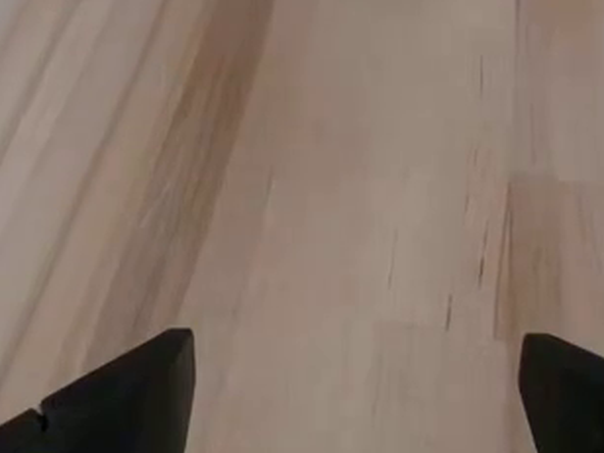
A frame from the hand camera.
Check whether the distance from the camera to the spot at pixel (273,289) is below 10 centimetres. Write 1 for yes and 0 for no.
0
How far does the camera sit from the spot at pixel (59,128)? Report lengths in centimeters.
The distance from the camera to the spot at pixel (59,128) is 26.1 centimetres.
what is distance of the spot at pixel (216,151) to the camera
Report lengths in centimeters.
Seen from the camera, the spot at pixel (216,151) lies at a depth of 25.7 centimetres.
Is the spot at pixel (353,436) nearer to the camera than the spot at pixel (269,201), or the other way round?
Between the spot at pixel (269,201) and the spot at pixel (353,436), the one that comes first in depth is the spot at pixel (353,436).
